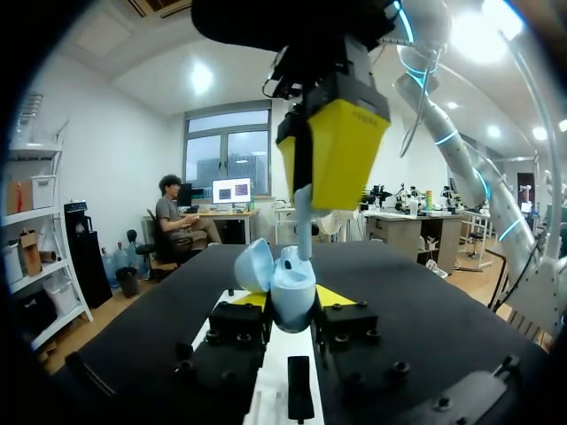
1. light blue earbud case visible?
Yes
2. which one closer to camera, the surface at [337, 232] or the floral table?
No floral table in view, so I can't say.
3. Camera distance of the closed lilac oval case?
I can't answer that: there isn't a closed lilac oval case in the photo.
